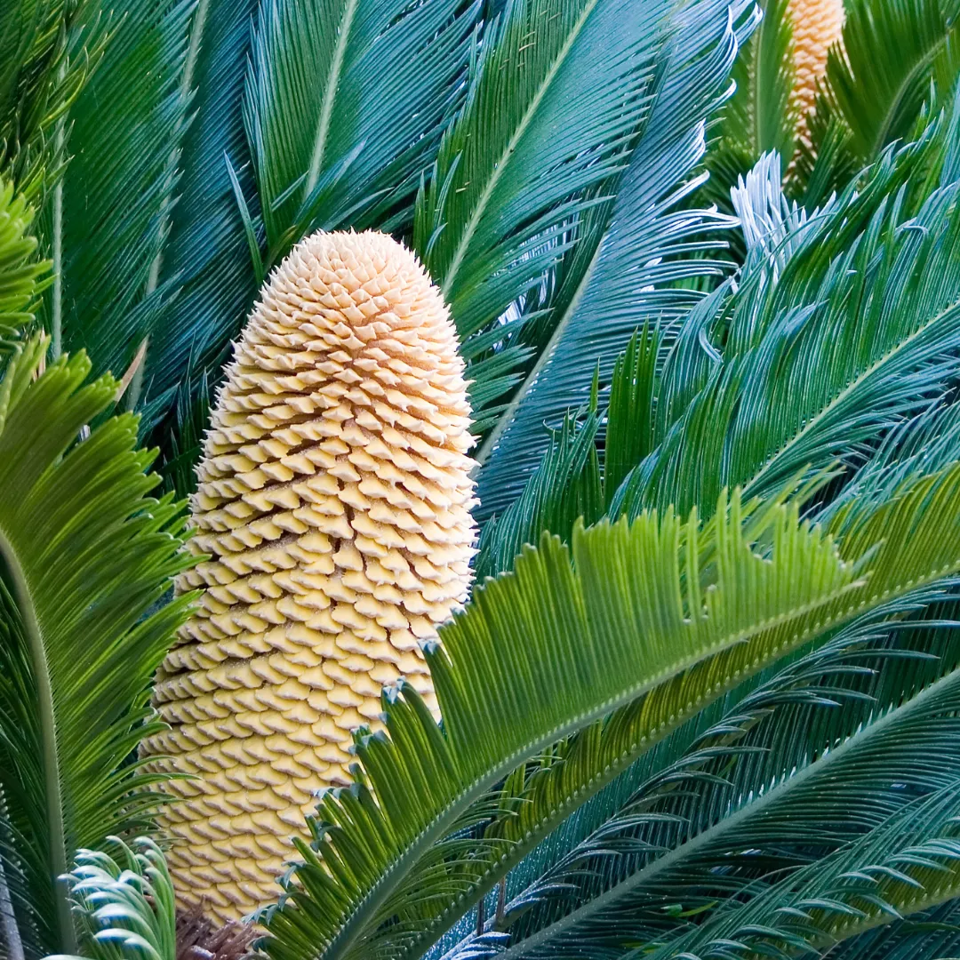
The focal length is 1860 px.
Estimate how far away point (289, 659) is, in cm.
104.9
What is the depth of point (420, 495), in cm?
107.0
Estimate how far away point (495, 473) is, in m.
1.405
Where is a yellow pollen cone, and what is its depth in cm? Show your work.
Location: (313, 554)
Edge pixels: (217, 919), (390, 242)
Size in the image = sqrt((390 - 217)^2 + (919 - 242)^2) = 699 px
Real size ≈ 40.0 cm
Depth = focal length * real size / size in the image = 1860 * 40.0 / 699 = 106.4 cm
